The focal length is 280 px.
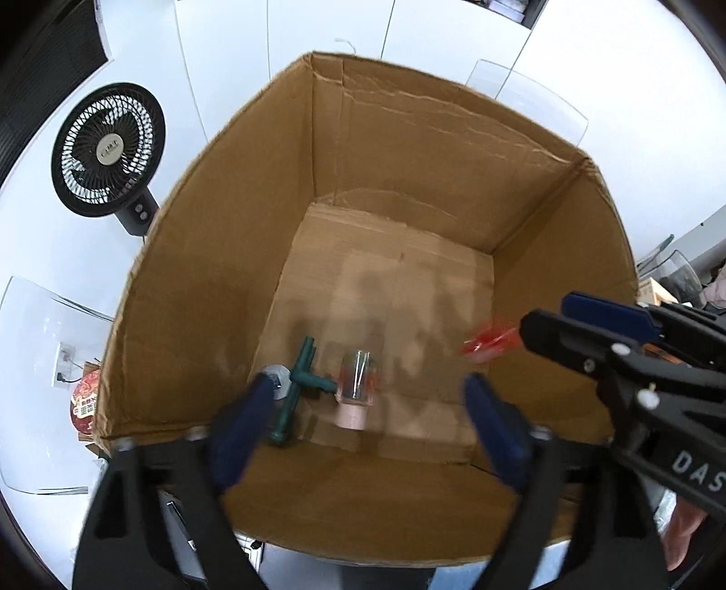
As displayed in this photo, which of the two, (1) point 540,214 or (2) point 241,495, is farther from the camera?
(1) point 540,214

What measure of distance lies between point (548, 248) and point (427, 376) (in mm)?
184

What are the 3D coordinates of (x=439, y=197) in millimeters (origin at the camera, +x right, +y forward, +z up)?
(79, 295, 116)

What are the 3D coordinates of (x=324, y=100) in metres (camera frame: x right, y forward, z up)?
(-0.040, 0.200, 0.178)

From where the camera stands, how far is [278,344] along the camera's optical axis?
27.8 cm

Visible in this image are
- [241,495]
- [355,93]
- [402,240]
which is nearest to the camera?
[241,495]

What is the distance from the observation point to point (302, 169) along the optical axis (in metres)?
0.26

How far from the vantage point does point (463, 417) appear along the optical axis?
277 millimetres

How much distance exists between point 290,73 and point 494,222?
0.27 m

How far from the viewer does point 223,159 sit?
0.12 metres

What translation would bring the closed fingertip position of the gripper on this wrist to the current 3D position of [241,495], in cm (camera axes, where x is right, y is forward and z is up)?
(-5.7, -3.8, -5.3)

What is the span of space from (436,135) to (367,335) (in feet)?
0.69

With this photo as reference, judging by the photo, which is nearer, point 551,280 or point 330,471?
point 330,471

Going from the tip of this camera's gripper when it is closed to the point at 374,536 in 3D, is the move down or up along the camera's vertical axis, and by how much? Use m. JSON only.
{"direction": "down", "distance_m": 0.065}

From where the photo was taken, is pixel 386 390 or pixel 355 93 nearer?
pixel 355 93

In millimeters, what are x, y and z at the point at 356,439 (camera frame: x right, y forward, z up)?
(-13, 257, -141)

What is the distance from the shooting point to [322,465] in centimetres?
18.2

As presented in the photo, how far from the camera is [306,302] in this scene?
11.67 inches

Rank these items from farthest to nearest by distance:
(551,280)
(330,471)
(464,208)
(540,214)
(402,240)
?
(402,240) > (464,208) > (540,214) > (551,280) > (330,471)

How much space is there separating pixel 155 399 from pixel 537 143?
32.8 centimetres

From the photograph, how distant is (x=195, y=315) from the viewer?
0.455 ft

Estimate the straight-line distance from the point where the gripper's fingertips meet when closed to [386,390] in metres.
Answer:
0.16

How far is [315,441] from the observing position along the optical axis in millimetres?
251

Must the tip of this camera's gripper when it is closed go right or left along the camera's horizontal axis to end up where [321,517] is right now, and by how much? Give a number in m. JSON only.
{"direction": "left", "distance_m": 0.021}

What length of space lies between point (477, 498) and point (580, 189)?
26.7 cm

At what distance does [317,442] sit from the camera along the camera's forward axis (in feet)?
0.82

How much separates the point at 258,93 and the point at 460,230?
0.902ft
